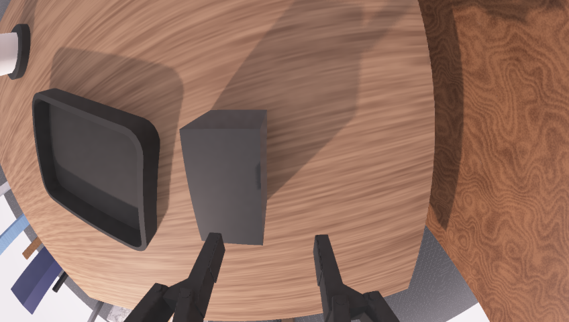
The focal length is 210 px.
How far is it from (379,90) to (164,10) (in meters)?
0.200

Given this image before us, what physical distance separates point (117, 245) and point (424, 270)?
2.052m

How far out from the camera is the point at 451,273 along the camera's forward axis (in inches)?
59.12

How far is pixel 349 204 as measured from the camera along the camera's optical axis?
0.208 m

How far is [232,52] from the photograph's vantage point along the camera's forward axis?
0.487 ft

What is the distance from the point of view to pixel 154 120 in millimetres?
168

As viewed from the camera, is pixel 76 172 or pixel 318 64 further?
pixel 76 172

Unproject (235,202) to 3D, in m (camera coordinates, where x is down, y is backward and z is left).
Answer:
(0.027, -0.133, 0.032)

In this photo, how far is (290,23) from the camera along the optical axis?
0.460 feet

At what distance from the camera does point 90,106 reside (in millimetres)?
142

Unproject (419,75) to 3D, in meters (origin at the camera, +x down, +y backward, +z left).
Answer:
(-0.078, -0.155, -0.122)

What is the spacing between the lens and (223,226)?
14.1 cm

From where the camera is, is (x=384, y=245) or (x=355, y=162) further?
(x=384, y=245)

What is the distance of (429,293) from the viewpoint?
1.629 meters

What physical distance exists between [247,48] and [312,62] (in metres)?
0.052

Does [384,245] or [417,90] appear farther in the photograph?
[384,245]

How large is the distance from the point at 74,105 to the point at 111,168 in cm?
8.4
